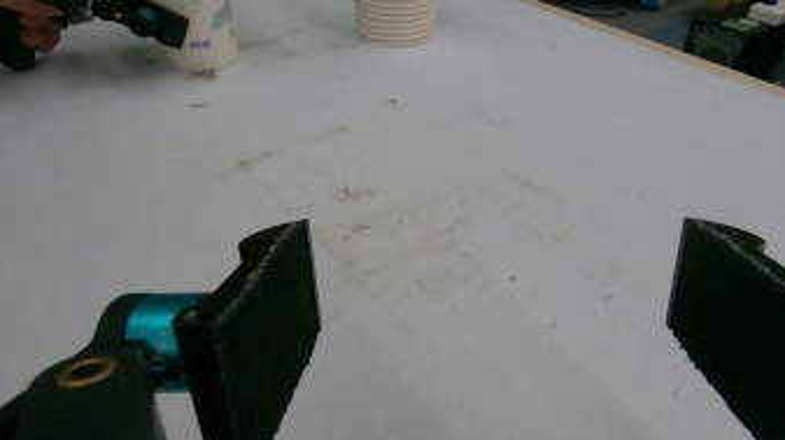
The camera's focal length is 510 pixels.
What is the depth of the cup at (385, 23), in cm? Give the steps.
Physical size ≈ 6.7 cm
Opposite edges: (357, 23), (434, 23)
Size in pixels = 434 − 357 = 77 px
Depth = focal length × physical size ÷ size in pixels = 510 × 6.7 ÷ 77 = 44.4 cm
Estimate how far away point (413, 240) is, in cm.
25.6
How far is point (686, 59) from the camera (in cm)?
43.5
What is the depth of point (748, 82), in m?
0.404
